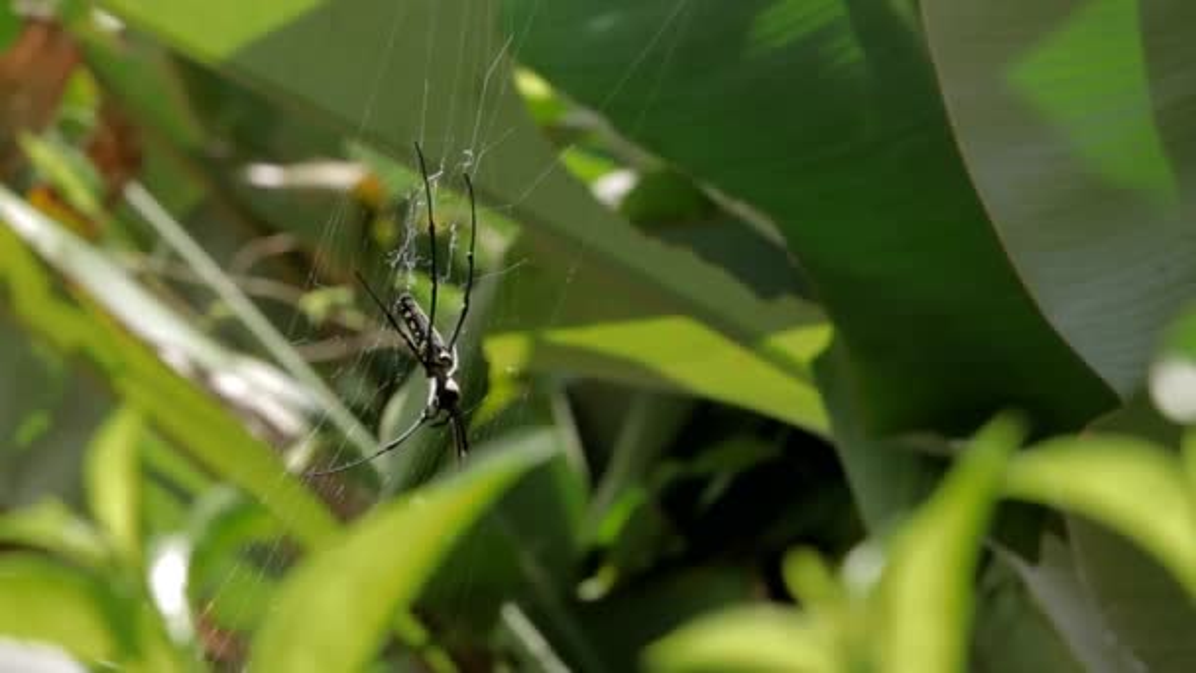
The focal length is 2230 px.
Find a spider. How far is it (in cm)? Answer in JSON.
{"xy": [427, 337], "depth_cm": 82.6}
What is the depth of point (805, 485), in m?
0.927
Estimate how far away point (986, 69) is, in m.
0.662
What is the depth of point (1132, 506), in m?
0.425
